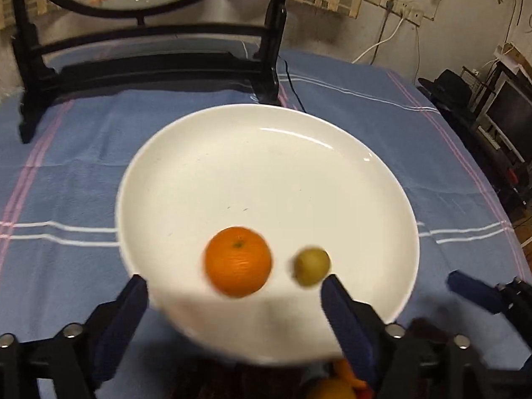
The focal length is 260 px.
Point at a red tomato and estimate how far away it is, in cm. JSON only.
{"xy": [364, 396], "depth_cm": 12.1}
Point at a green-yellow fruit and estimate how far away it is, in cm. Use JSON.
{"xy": [313, 261], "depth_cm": 16.9}
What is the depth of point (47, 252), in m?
0.17
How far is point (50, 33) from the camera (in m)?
0.66
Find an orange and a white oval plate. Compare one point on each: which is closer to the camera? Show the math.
Orange: pixel (238, 260), depth ≈ 15.2 cm
White oval plate: pixel (278, 172), depth ≈ 25.1 cm
Compare the depths: 15.2 < 25.1
Closer to the camera: orange
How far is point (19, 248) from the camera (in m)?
0.17
